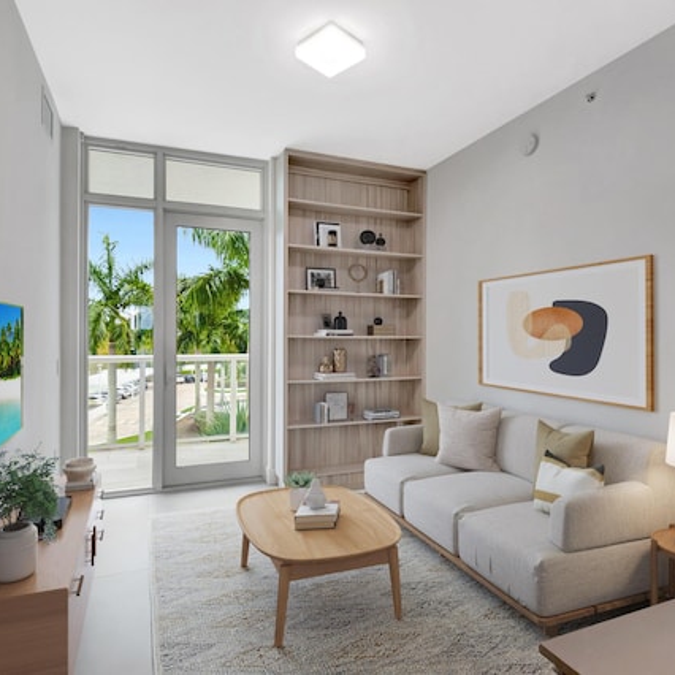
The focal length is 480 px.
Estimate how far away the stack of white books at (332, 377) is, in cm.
436.3
